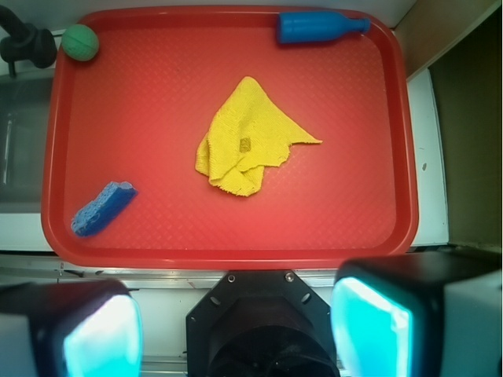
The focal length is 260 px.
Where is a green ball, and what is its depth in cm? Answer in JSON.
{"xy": [80, 42], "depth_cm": 28.6}
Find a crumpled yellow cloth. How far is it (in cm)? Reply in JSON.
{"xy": [247, 137], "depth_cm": 30.3}
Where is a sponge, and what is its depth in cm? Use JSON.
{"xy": [103, 209], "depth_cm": 26.9}
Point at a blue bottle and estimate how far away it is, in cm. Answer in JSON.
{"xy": [318, 27], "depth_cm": 29.2}
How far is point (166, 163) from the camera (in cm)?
30.6
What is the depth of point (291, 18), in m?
0.290
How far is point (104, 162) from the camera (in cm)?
30.5
